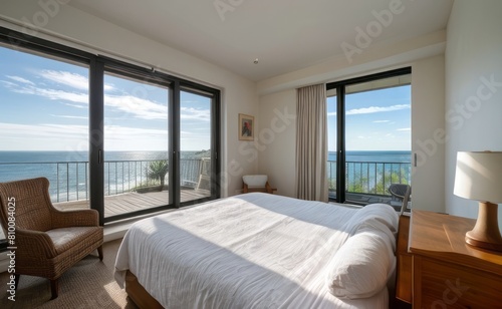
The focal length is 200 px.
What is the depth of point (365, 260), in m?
0.86
